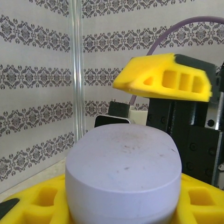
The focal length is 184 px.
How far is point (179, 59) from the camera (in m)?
0.107
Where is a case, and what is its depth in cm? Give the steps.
Pixel: (124, 168)
Opposite edges: (65, 173), (181, 173)
Size in the image = 181 - 65 = 116 px
Actual size ≈ 3.9 cm
Depth = focal length · actual size / size in the image = 184 · 3.9 / 116 = 6.2 cm
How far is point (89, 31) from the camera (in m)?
0.739
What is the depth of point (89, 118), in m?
0.812
